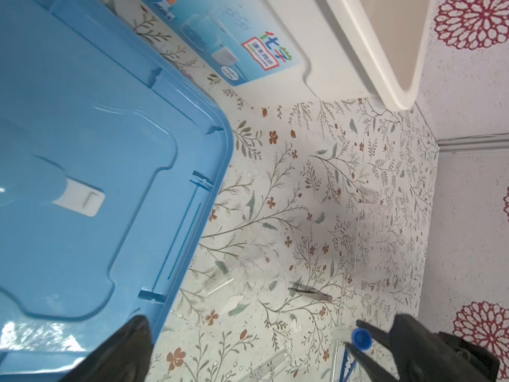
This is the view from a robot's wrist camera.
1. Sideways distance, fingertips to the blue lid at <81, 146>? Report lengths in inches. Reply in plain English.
5.5 inches to the left to line up with the blue lid at <81, 146>.
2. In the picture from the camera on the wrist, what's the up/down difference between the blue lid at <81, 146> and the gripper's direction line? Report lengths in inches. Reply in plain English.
Go 1.0 inches up.
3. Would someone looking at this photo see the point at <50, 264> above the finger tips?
Yes.
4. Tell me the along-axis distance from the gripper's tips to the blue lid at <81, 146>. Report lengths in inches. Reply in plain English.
Around 4.8 inches forward.
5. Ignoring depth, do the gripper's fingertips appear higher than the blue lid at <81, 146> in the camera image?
No.
